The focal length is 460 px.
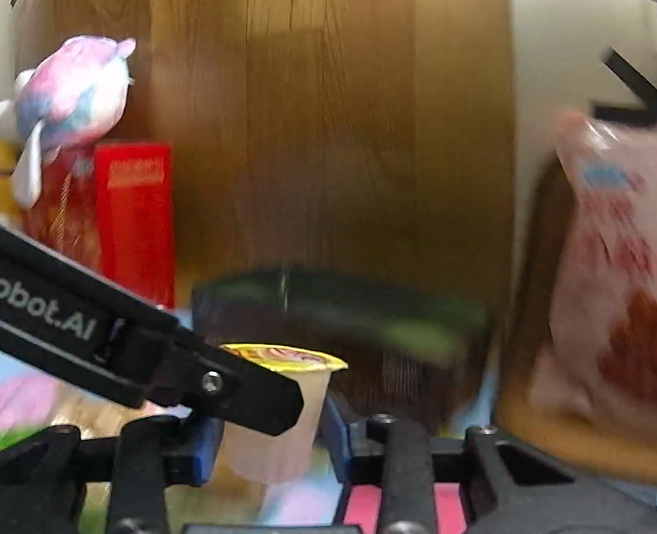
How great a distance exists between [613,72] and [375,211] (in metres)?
0.26

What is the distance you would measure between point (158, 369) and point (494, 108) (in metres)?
0.35

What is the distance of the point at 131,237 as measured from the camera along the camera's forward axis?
44.2 cm

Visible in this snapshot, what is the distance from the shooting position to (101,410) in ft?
0.76

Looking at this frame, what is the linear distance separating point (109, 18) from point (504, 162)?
51.5cm

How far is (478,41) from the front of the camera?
34.0 centimetres

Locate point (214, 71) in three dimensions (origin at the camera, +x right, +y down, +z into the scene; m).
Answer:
(-0.119, -0.214, 0.456)

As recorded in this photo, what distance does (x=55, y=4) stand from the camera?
0.52m

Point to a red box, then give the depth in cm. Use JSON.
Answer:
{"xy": [135, 215], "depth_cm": 44.2}

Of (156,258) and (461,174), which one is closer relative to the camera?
(461,174)

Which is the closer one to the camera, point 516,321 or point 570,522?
point 570,522

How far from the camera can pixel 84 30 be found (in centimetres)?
51.5

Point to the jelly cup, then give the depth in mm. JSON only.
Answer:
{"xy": [272, 455], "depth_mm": 121}

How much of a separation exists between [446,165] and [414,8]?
0.14 m

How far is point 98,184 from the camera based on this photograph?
396mm

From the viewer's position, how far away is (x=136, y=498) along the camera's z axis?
0.06 meters

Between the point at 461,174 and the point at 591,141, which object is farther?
the point at 461,174

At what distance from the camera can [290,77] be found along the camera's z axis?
0.42 m

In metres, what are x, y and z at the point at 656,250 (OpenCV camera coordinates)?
(0.235, -0.015, 0.264)
